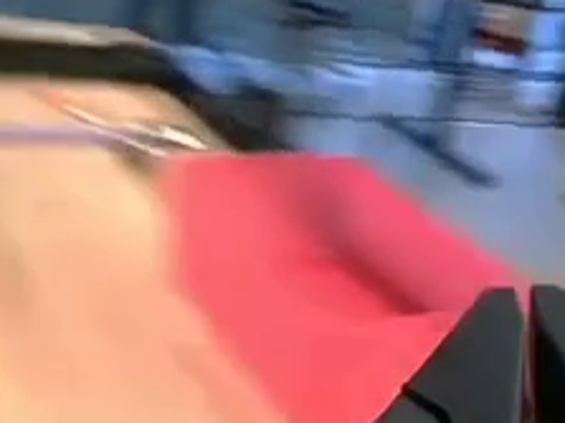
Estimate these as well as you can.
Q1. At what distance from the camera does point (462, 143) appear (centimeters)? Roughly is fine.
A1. 384 centimetres.

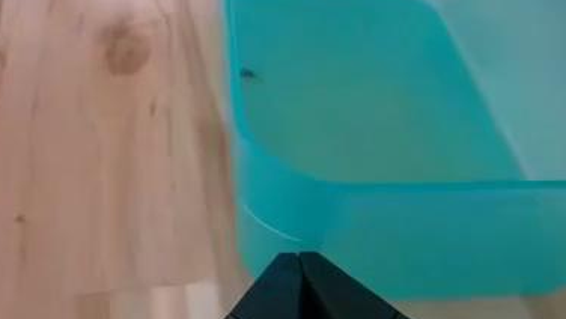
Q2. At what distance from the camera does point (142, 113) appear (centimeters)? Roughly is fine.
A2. 18 centimetres.

